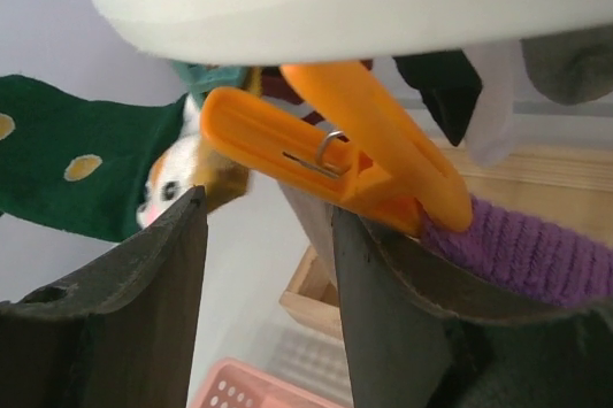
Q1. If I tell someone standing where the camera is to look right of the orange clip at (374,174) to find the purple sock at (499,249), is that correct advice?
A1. yes

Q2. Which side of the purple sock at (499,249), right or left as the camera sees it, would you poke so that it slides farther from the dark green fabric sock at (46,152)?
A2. left

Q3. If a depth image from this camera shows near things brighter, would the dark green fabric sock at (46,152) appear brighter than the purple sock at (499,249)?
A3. no

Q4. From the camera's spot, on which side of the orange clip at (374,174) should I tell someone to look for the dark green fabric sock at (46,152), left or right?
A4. left

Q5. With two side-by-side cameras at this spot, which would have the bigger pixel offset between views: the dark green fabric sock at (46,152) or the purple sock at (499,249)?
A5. the purple sock

